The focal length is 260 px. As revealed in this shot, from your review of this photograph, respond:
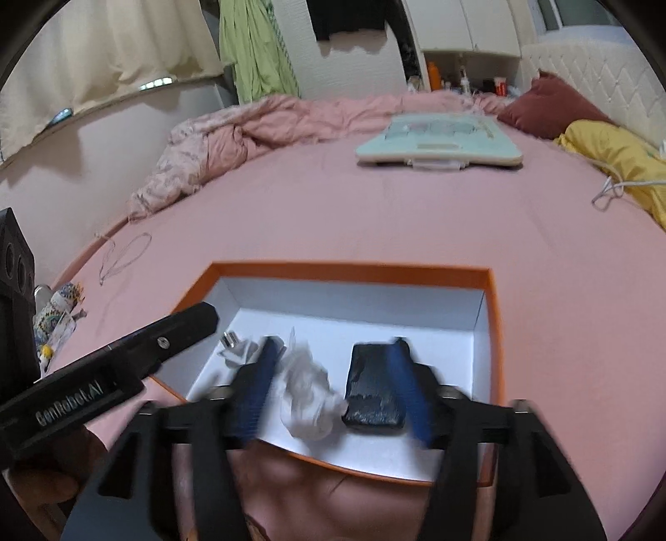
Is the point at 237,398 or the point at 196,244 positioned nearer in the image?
the point at 237,398

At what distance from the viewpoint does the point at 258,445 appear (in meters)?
0.152

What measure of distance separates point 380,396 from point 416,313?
73 mm

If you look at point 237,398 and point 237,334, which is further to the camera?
point 237,334

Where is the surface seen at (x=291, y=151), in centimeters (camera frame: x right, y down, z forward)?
(-15.3, -47.6, 86.9)

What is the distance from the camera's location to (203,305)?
0.123m

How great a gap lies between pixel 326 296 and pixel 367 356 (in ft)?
0.208

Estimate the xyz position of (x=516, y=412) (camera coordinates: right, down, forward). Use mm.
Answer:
(62, 45, 60)

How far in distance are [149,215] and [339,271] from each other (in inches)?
36.55

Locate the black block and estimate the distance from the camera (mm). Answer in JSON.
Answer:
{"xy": [373, 389], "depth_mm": 144}

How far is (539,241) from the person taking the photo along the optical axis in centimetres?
23.0

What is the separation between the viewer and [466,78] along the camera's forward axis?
3.326 ft

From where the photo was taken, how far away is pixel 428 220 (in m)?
0.314

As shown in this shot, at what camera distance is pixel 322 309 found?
0.715 feet

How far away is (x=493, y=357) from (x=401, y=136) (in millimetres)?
619

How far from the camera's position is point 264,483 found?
128mm

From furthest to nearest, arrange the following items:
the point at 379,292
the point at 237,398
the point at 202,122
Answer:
the point at 202,122
the point at 379,292
the point at 237,398

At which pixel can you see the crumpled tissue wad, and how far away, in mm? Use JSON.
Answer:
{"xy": [306, 400], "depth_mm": 112}

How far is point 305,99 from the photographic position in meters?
1.269
